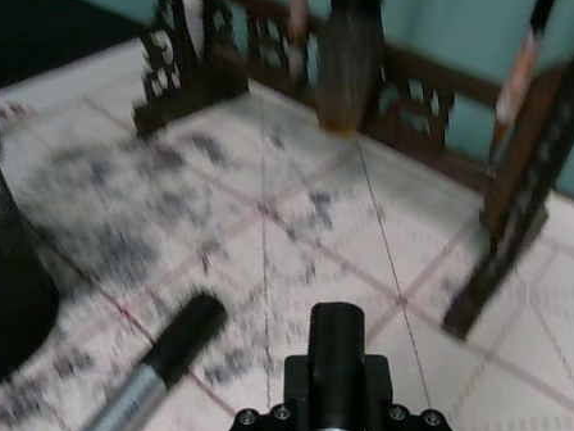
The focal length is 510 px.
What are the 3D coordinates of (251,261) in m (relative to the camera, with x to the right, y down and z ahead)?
(-0.019, 0.025, 0.280)

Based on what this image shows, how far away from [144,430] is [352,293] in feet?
0.387

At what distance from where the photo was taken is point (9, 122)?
14.77 inches

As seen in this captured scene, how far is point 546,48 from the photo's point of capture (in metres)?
0.304

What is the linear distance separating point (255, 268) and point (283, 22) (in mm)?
140

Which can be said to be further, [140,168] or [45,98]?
[45,98]

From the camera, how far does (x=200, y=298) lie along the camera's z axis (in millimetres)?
242

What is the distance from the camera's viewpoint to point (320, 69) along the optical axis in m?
0.247

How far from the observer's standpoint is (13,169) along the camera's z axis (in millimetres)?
334

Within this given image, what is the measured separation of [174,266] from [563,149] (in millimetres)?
197

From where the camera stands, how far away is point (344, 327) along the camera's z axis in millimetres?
170

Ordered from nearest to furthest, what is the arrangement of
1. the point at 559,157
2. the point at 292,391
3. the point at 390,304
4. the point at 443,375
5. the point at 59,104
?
1. the point at 292,391
2. the point at 559,157
3. the point at 443,375
4. the point at 390,304
5. the point at 59,104

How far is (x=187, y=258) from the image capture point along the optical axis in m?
0.279

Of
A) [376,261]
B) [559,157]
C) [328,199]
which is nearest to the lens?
[559,157]

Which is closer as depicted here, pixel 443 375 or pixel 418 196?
pixel 443 375

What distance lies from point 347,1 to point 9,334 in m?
0.205

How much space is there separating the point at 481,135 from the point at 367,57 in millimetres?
156

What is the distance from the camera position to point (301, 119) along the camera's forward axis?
389 millimetres

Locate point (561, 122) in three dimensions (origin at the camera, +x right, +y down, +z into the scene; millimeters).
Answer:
(112, -38, 198)

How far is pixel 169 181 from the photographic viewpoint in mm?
329

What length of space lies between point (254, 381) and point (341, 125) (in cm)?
13.4

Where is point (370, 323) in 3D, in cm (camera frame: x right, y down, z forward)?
(4.2, 5.4, 25.0)

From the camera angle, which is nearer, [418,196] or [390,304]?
[390,304]
